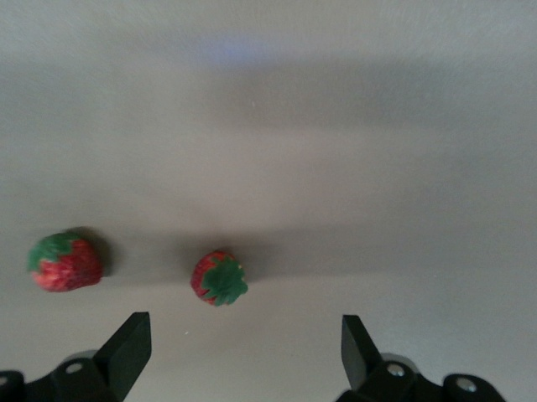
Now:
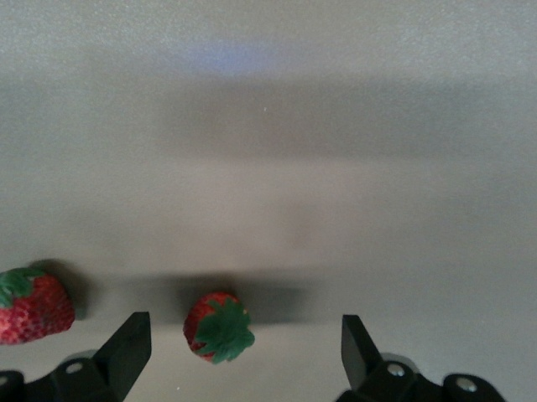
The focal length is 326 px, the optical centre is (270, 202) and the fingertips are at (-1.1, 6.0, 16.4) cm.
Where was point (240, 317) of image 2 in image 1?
[236, 271]
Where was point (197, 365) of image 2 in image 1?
[202, 308]
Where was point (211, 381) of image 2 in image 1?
[214, 324]
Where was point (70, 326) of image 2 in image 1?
[99, 280]
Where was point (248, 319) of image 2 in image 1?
[242, 272]
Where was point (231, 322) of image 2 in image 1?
[229, 274]
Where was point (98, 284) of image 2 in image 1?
[121, 246]
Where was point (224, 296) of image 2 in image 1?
[223, 254]
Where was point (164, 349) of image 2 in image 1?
[175, 297]
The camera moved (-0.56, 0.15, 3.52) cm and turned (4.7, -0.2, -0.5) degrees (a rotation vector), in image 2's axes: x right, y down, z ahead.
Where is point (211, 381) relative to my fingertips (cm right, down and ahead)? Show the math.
In image 1: (214, 324)
Lens distortion: small
Corrected for the turn = (214, 324) rotated by (-4.7, 0.2, 0.5) degrees = (212, 355)
Shift in y = 355 - 381 = -26 px
Pixels from centre = 355 - 202 = 153 px
Depth = (focal length * move down - pixels from centre * move ahead) / shift = (326 * 0.15 - 153 * 3.52) / (-26) = (48.9 - 538.56) / (-26) = -489.66 / (-26) = 18.8 cm
Right of the camera ≈ -3.4 cm
Down from the camera ≈ 10.5 cm
Offset = (right, down, depth) - fingertips = (-3.4, 10.5, 18.8) - (-1.1, 6.0, 16.4) = (-2.3, 4.5, 2.4) cm
Is that point where the fingertips would close? no
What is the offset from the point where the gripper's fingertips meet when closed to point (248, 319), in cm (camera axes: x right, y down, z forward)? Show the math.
In image 1: (242, 272)
Lens distortion: small
Corrected for the turn = (242, 272) rotated by (-4.7, 0.2, 0.5) degrees = (242, 300)
Shift in y = 300 - 319 = -19 px
Pixels from centre = 300 - 202 = 98 px
Depth = (focal length * move down - pixels from centre * move ahead) / shift = (326 * 0.15 - 98 * 3.52) / (-19) = (48.9 - 344.96) / (-19) = -296.06 / (-19) = 15.6 cm
Right of the camera = (x - centre x) * depth / focal length = (248 - 270) * 15.6 / 326 = -1.1 cm
Down from the camera = (y - centre y) * depth / focal length = (319 - 202) * 15.6 / 326 = 5.6 cm
Offset = (right, down, depth) - fingertips = (-1.1, 5.6, 15.6) - (-1.1, 6.0, 16.4) = (0.0, -0.4, -0.8) cm
Is that point where the fingertips would close? yes
